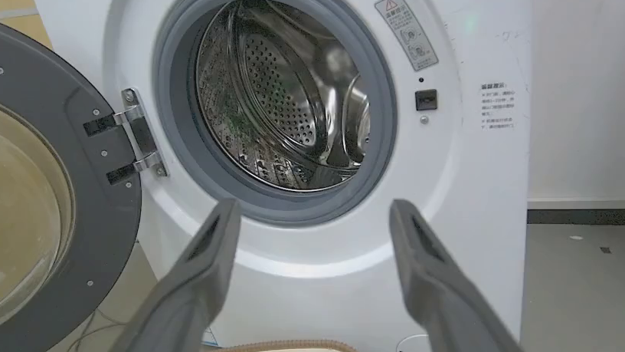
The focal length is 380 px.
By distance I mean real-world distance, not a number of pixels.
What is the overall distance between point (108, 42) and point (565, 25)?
32.76 inches

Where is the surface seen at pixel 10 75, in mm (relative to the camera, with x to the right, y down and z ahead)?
(-357, -119, 435)

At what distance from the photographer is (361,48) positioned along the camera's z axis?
40.8cm

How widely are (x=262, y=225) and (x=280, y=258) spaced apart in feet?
0.203

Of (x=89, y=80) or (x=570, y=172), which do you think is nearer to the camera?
(x=89, y=80)

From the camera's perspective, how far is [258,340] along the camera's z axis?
2.218 ft

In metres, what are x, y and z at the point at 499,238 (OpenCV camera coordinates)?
(0.217, 0.072, 0.434)

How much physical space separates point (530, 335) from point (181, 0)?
0.768 meters

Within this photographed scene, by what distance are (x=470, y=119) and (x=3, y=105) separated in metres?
0.529

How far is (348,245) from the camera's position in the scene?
1.745 feet

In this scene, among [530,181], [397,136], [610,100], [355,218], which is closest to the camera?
[397,136]

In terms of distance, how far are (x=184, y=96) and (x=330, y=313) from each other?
0.397 metres

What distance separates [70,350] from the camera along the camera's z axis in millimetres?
869

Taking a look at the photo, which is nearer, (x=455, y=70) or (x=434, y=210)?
(x=455, y=70)

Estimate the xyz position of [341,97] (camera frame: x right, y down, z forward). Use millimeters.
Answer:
(63, -174, 834)

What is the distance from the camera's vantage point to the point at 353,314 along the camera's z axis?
0.567m

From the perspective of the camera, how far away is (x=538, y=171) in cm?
89.1

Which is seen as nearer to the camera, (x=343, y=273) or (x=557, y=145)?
(x=343, y=273)

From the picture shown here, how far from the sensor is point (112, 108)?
554 mm

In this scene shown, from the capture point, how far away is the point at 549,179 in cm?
88.9

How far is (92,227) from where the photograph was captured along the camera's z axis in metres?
0.522

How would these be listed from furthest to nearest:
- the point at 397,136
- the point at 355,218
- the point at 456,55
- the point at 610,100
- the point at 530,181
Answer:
the point at 530,181, the point at 610,100, the point at 355,218, the point at 397,136, the point at 456,55

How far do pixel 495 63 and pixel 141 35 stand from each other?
43.1cm
